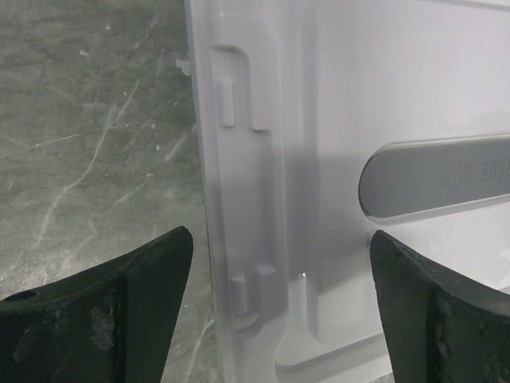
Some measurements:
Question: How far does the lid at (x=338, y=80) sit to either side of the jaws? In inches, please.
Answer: right by 0.9

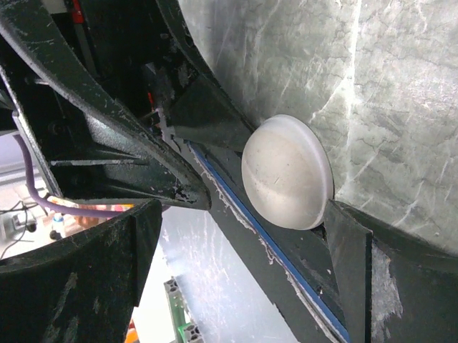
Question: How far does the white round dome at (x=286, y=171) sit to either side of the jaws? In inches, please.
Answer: right by 0.8

